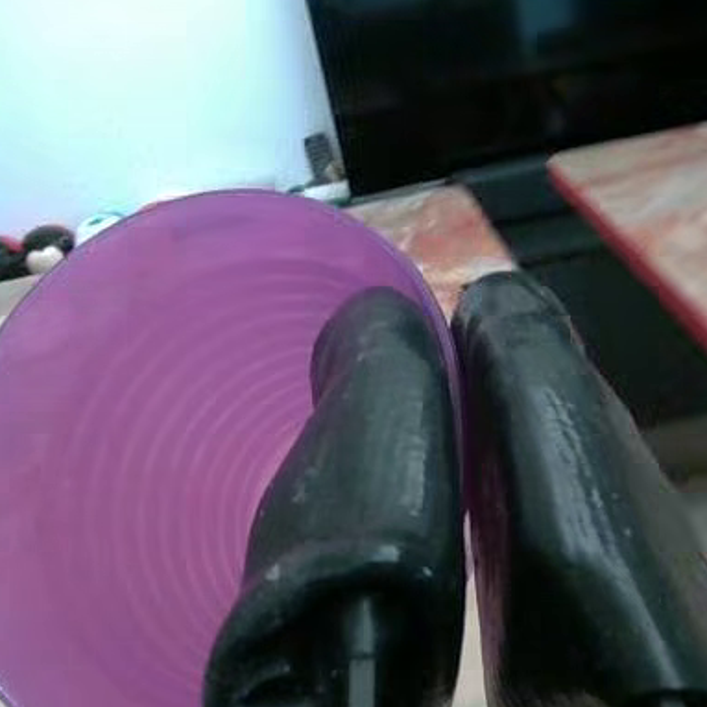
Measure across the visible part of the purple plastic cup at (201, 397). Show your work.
Physical span ≈ 7.4 cm
Edge pixels: (5, 702), (324, 207)
Apparent span = √((324 − 5)² + (702 − 207)²) = 589 px
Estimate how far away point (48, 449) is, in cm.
11.1
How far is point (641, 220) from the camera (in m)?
0.566
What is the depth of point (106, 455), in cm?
11.8
